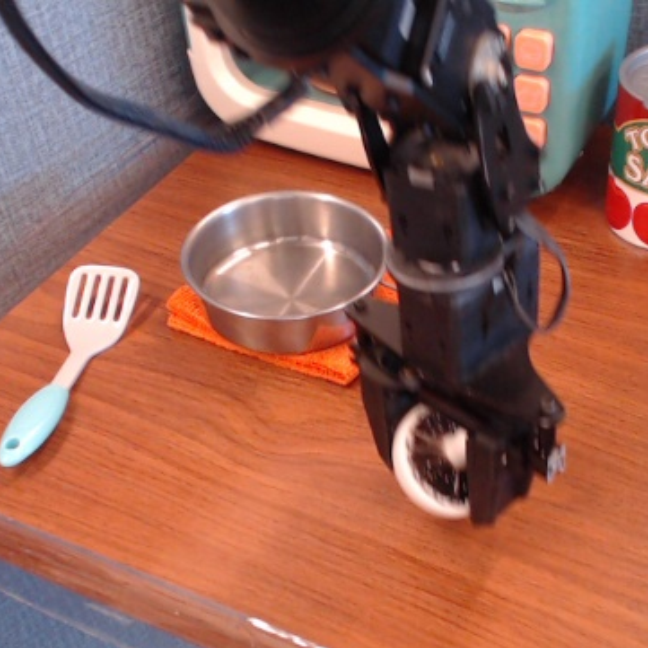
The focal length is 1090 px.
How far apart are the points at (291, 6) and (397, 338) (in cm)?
17.0
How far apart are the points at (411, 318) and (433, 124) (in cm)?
6.6
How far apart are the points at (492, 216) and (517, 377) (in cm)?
6.4
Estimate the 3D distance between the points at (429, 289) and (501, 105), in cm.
6.5
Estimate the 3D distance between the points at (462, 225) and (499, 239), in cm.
2.8
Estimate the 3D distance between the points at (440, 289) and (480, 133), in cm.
5.7
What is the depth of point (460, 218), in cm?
33.6
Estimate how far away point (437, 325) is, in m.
0.371
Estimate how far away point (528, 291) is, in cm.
39.1
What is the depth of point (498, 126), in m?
0.316
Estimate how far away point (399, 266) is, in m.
0.355
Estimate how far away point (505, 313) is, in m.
0.385
